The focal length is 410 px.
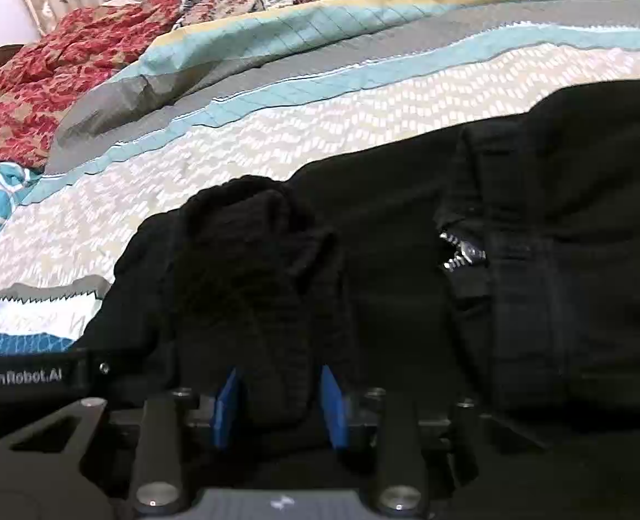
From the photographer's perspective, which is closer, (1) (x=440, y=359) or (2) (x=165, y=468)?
(2) (x=165, y=468)

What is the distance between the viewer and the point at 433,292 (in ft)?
0.547

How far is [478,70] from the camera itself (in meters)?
0.347

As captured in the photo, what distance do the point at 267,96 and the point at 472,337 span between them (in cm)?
43.7

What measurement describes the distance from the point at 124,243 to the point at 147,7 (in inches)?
35.92

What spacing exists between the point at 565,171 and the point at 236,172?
27.4 centimetres

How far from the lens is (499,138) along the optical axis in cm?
16.2

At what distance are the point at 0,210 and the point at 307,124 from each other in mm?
676

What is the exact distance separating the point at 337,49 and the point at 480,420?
555 mm

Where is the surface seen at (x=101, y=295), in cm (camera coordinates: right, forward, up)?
(-16.2, 27.8, -2.5)

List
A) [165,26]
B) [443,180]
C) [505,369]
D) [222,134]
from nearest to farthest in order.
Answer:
[505,369] → [443,180] → [222,134] → [165,26]

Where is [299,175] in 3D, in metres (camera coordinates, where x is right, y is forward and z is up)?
(-0.012, 0.247, 0.051)

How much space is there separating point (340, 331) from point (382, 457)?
0.266 ft

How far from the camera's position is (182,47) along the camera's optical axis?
0.639m

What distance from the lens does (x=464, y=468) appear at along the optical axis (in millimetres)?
67

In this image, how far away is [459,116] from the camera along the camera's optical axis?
29.9 centimetres

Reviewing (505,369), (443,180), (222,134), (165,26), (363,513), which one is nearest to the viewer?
(363,513)

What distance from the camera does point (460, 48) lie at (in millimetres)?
402

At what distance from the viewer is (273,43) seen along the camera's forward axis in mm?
580

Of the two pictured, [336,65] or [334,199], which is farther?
[336,65]

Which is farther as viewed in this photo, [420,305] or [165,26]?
[165,26]

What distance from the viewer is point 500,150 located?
160 mm

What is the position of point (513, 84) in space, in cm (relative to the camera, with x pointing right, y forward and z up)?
(16.7, 30.1, 14.8)
